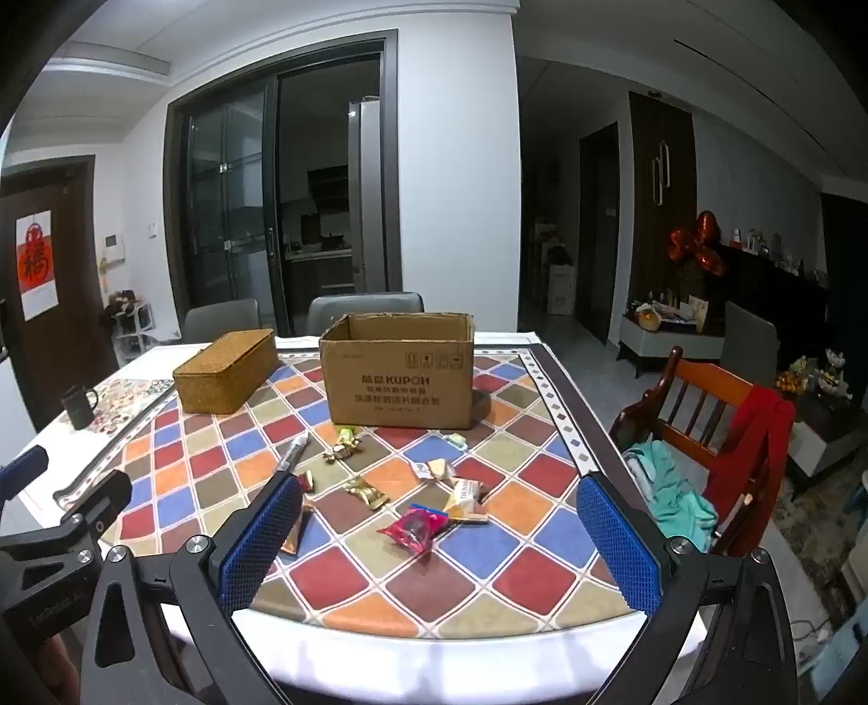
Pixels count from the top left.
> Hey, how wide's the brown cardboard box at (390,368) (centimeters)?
22.6 cm
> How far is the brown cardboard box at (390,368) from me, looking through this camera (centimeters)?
48.3 cm
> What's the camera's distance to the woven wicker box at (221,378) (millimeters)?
538 mm
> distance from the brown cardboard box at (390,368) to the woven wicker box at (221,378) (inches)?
13.6 in
